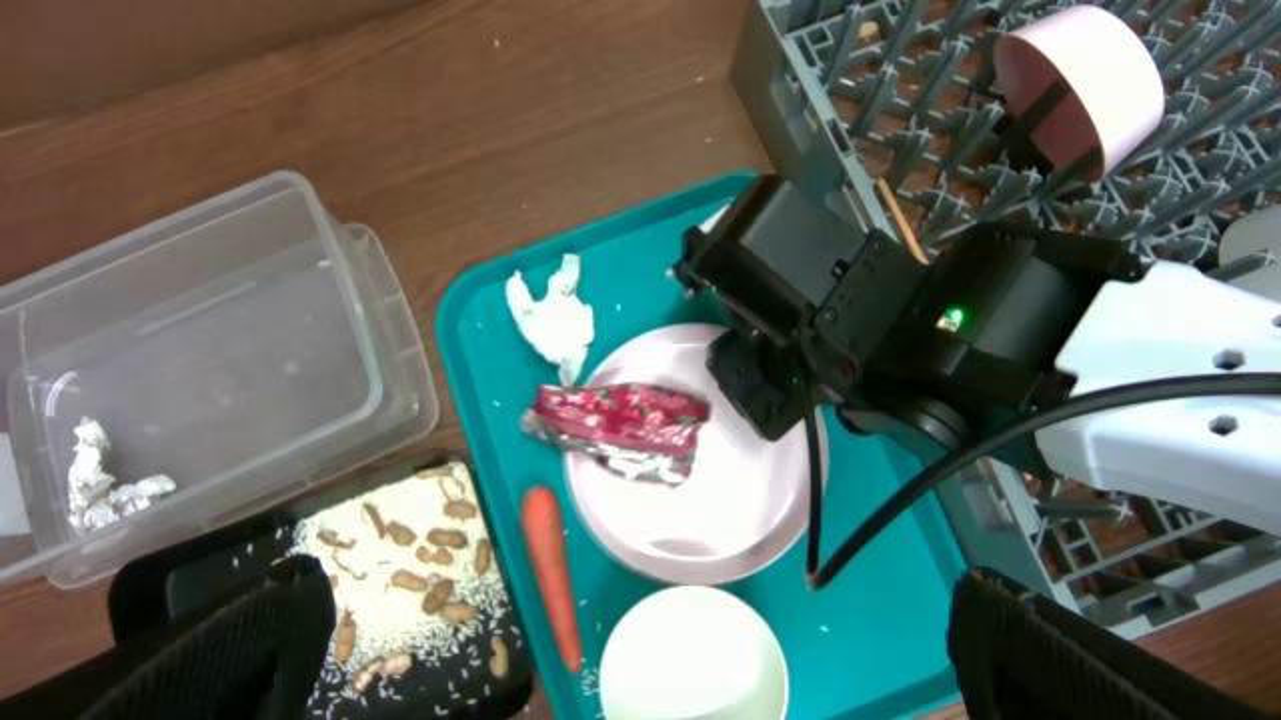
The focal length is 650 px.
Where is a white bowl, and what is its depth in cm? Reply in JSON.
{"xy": [691, 661], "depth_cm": 42.2}
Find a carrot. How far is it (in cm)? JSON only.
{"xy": [549, 571], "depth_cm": 45.4}
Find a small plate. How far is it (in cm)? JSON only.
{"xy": [701, 511], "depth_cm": 47.3}
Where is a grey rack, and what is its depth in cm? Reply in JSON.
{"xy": [841, 61], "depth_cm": 51.1}
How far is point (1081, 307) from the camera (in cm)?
21.7
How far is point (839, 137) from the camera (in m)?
0.427
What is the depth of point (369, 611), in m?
0.469
